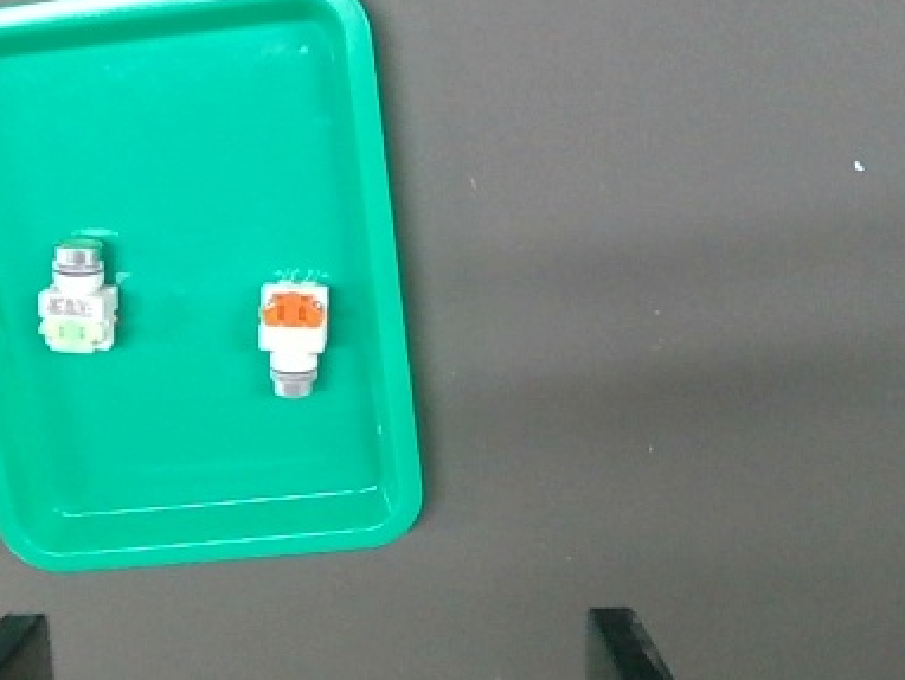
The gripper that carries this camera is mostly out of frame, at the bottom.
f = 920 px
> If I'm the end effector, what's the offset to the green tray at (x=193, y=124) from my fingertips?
Left: 97 mm, up: 144 mm and forward: 370 mm
